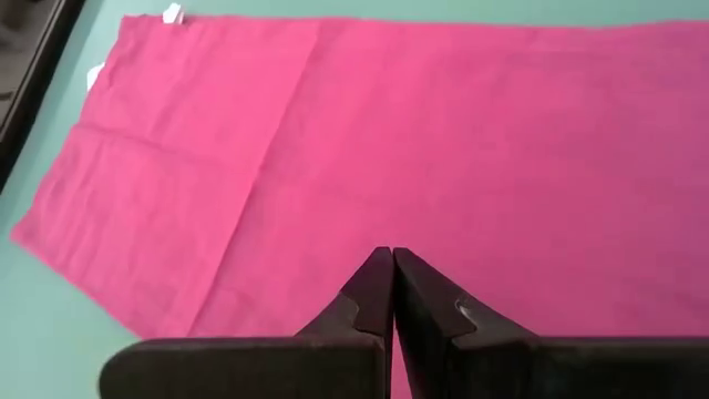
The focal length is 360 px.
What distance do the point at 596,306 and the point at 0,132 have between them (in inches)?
19.45

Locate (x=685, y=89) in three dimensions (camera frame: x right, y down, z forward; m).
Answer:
(0.141, -0.049, 0.153)

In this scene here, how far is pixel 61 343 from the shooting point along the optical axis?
0.790 ft

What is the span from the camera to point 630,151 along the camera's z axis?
0.508 ft

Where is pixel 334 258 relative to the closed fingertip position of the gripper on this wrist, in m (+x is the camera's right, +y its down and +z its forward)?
(-0.022, 0.010, 0.078)

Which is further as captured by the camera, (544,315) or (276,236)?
(276,236)

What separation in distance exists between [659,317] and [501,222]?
0.216 feet

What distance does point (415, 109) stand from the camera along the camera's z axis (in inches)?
7.94

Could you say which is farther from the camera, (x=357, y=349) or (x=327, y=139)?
(x=327, y=139)

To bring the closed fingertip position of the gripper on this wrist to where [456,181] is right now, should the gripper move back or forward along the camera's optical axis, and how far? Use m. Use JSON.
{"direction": "forward", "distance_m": 0.070}

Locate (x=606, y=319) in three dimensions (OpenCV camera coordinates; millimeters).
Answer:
(96, 45, 137)

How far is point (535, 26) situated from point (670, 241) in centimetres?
12.3

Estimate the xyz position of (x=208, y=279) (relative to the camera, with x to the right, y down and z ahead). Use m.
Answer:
(-0.087, 0.045, 0.209)

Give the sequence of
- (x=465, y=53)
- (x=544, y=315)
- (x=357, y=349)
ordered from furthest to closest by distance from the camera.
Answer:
(x=465, y=53) → (x=544, y=315) → (x=357, y=349)

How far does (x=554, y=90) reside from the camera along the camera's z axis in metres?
0.175

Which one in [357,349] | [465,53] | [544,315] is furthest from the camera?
[465,53]

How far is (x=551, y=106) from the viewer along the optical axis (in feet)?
0.571

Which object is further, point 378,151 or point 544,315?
point 378,151

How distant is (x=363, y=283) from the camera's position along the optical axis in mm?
80

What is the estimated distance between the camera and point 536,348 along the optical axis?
0.115 ft

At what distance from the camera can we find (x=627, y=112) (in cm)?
16.0

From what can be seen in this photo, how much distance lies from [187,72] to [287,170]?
0.142 meters

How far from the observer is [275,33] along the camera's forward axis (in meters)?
0.262

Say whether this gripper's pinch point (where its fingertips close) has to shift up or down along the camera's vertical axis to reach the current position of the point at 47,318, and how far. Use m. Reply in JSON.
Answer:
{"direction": "down", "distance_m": 0.064}

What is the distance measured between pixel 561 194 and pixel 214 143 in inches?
8.47

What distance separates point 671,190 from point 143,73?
365mm

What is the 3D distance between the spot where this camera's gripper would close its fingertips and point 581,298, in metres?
0.089
